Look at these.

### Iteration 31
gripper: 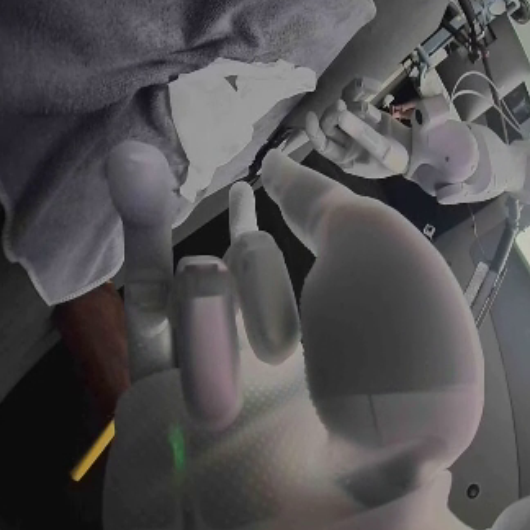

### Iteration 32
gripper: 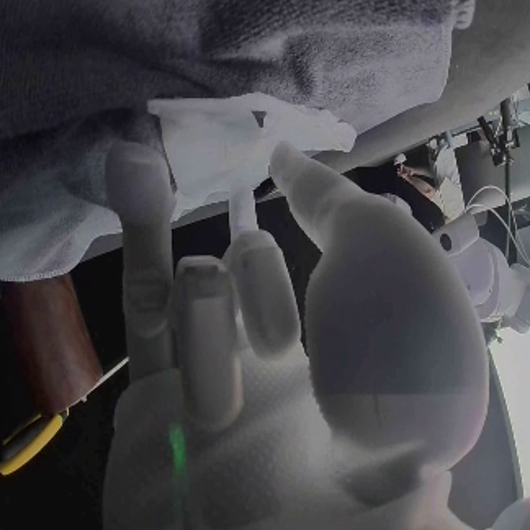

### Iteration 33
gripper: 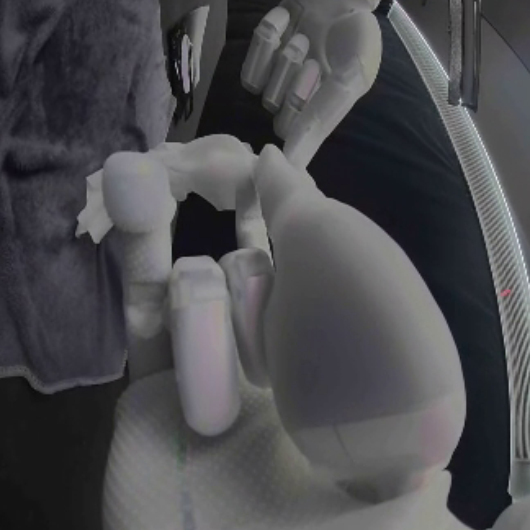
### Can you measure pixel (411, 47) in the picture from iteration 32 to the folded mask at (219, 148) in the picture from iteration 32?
about 4.4 inches

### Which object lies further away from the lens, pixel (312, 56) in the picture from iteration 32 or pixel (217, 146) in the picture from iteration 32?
pixel (217, 146) in the picture from iteration 32

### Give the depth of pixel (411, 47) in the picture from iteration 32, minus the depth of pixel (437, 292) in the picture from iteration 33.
-30.9 inches

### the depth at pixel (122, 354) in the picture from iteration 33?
about 8.0 inches

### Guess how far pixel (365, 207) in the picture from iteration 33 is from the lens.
about 35.2 inches

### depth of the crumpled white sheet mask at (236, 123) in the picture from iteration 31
about 7.9 inches

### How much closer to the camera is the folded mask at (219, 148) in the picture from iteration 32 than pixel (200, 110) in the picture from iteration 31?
0.9 inches

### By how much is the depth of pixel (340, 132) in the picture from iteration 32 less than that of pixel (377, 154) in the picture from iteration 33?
31.6 inches

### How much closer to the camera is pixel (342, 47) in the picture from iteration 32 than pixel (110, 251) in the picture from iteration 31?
4.9 inches

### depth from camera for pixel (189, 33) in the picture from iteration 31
about 3.3 inches

